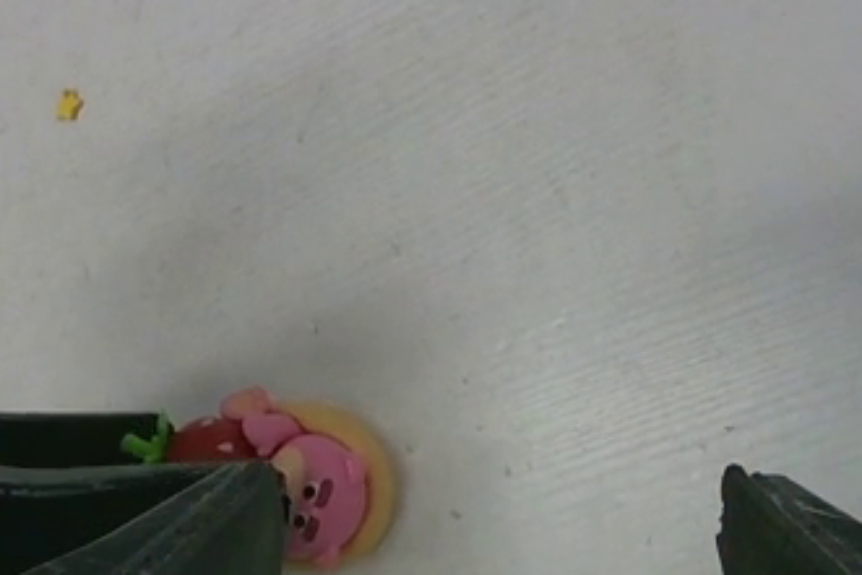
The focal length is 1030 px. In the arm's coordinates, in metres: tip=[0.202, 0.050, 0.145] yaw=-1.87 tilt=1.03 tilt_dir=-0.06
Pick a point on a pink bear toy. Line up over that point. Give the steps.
Pink bear toy: pixel (326, 477)
Going straight down, the gripper lands at: (691, 428)
Offset right in the image ≈ -0.100 m
Offset up in the image ≈ -0.014 m
Image right, in the arm's axes = (cos(yaw), sin(yaw)) = (cos(-1.87), sin(-1.87)) = (-0.295, -0.956)
Image up, in the arm's axes = (-sin(yaw), cos(yaw)) = (0.956, -0.295)
Move = offset right × image right + offset up × image up = -0.100 × (-0.295, -0.956) + (-0.014) × (0.956, -0.295) = (0.016, 0.100) m
Goal = tip + move = (0.202, 0.050) + (0.016, 0.100) = (0.218, 0.150) m
Length of the move = √(0.016² + 0.100²) = 0.101 m
Lined up before the move (within 0.02 m)? 0.101 ≥ 0.02, so no
